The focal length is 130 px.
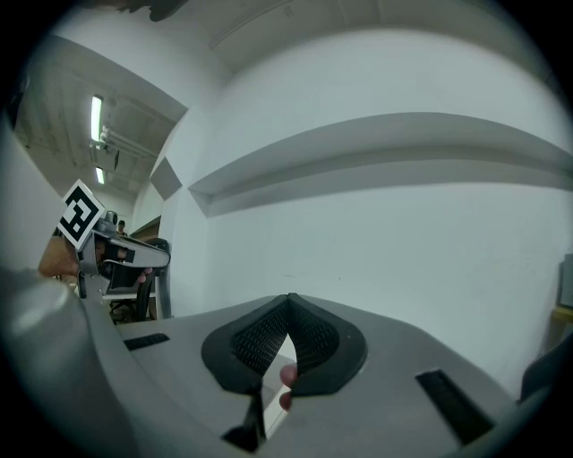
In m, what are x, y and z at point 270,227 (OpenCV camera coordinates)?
(-0.067, -0.004, 0.539)

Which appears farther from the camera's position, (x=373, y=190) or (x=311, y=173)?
(x=311, y=173)

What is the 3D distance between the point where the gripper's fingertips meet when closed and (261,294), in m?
0.461

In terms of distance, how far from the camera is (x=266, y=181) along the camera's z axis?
0.593m

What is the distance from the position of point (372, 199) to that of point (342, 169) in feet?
0.507

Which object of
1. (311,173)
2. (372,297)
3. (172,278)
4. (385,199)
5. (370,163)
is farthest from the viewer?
(172,278)

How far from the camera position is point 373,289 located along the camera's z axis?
1.122 feet

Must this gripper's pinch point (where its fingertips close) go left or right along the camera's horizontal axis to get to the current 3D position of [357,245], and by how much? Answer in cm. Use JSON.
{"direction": "right", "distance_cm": 22.1}

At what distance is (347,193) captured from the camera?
425 millimetres

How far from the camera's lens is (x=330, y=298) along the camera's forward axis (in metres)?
0.392

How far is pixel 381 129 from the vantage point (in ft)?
0.996

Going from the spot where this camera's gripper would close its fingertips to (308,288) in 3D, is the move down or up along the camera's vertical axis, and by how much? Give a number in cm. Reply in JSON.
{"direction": "down", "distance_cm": 14.8}

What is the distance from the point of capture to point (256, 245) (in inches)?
21.90

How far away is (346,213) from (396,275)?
244 millimetres

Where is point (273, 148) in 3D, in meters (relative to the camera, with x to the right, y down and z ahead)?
(-0.049, -0.277, 0.425)

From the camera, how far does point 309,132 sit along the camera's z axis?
0.357 m

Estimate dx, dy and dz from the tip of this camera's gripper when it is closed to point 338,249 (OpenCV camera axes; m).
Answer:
(0.169, 0.012, 0.304)

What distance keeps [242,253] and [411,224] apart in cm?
64.2

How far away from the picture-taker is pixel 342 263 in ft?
1.305

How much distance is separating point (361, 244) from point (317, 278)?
176 millimetres

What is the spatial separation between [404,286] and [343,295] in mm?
186

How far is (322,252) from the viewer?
1.415 ft

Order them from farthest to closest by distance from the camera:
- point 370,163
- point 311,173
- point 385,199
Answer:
1. point 311,173
2. point 370,163
3. point 385,199

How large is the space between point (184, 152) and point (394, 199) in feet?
3.463

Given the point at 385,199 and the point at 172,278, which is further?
the point at 172,278

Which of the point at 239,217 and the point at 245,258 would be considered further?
the point at 239,217

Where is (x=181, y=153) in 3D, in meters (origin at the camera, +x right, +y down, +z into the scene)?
(-0.627, -0.444, 0.617)
